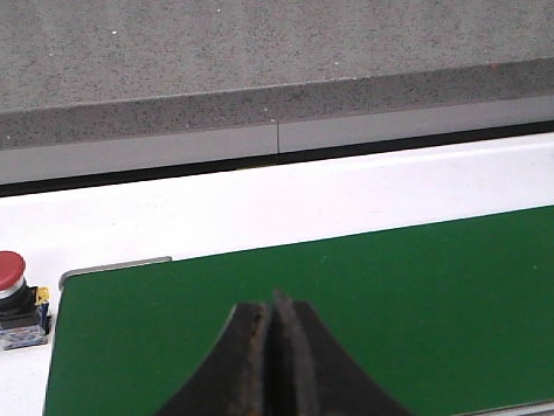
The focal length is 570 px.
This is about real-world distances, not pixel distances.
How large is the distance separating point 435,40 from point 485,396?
1.275 ft

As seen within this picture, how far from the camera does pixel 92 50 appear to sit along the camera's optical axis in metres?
0.60

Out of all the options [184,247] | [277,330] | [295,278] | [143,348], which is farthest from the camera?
[184,247]

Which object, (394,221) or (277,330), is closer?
(277,330)

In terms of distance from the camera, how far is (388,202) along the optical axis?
553mm

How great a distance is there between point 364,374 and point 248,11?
2.099ft

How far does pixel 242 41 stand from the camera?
61.2 cm

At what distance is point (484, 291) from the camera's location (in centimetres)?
38.2

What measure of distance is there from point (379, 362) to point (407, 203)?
0.24 m

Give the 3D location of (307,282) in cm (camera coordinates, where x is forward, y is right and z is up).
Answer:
(39.4, 2.1, -5.1)

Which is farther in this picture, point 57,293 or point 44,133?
point 44,133

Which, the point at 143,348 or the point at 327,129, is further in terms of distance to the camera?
the point at 327,129

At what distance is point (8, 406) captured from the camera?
407 millimetres

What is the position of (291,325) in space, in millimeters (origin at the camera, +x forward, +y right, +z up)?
(104, 3, -21)

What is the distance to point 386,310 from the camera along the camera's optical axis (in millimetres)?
374

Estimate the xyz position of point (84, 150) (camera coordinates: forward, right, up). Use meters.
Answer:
(0.566, -0.190, 0.057)

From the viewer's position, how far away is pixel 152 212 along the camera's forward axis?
555mm

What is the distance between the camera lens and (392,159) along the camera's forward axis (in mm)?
604

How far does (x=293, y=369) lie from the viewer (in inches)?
3.52

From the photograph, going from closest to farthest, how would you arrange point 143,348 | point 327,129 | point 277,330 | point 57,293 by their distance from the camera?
point 277,330 < point 143,348 < point 57,293 < point 327,129

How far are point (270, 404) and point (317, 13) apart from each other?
610 millimetres

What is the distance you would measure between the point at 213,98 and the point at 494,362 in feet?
1.10

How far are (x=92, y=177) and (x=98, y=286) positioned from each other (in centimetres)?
22.4
